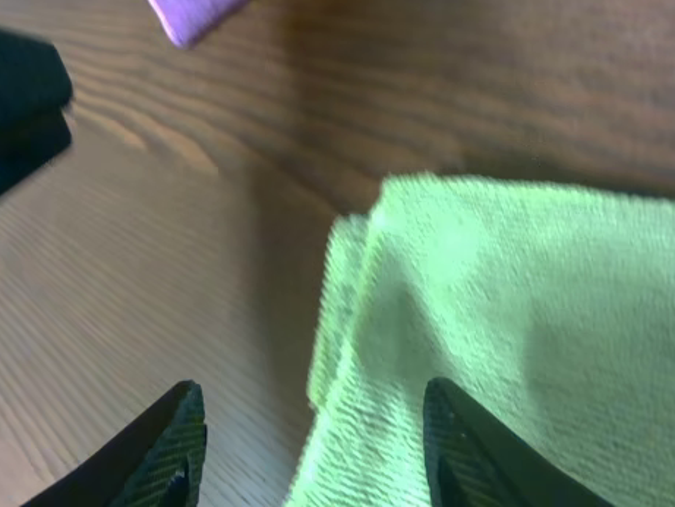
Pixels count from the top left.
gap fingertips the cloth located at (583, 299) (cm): 10.1
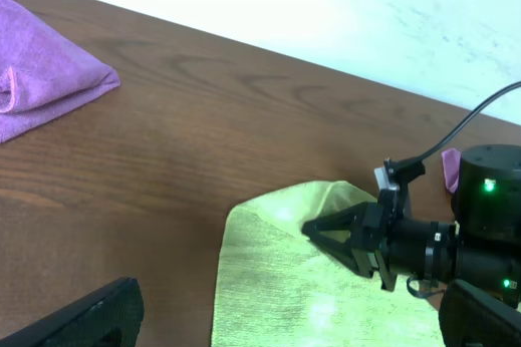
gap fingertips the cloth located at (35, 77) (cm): 34.2
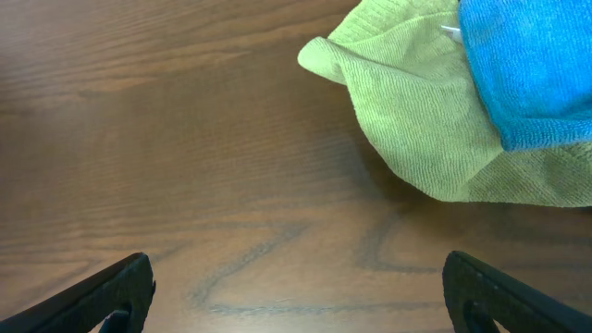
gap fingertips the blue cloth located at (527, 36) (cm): 21.7
